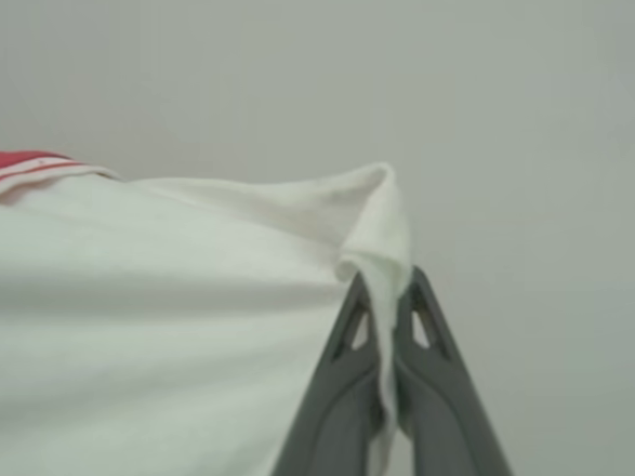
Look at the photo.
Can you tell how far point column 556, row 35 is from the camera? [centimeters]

36.6 cm.

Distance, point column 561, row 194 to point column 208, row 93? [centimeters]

27.0 cm.

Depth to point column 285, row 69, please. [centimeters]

38.4 cm.

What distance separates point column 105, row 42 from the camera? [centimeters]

36.4 cm.

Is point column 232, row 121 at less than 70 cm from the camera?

Yes.

